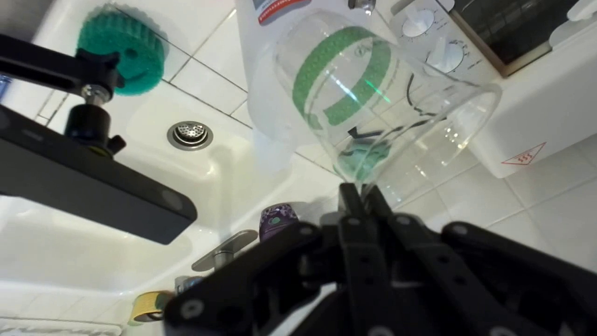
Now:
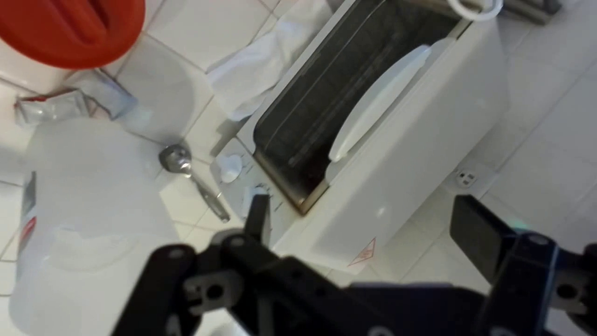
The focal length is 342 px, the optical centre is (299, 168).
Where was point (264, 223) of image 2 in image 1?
on the gripper
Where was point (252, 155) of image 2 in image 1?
[447, 12]
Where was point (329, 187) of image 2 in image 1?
[550, 51]
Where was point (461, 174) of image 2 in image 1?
out of view
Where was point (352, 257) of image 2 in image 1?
[512, 155]
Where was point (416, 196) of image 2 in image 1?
out of view
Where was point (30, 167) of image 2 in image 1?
out of view
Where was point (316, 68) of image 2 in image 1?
out of view
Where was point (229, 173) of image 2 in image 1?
[416, 27]
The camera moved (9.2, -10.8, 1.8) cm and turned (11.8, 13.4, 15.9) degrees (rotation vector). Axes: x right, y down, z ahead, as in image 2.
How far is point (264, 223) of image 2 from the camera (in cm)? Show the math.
Same point in image 1: it moves with the camera, so can't triangulate
Depth ≈ 13.0 cm
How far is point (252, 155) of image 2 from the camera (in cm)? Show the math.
Same point in image 1: (447, 12)
Lens distortion: small
Without the rotation = (447, 12) rotated by (-11.8, -13.4, -15.9) degrees = (321, 77)
Disparity in y = 77 - 155 = -78 px
Pixels from centre = 77 - 168 = -91 px
Depth = (focal length · move down - pixels from centre · move ahead) / disparity = (342 · (-10.8) - (-91) · 1.8) / (-78) = (-3693.6 - (-163.8)) / (-78) = -3529.8 / (-78) = 45.3 cm
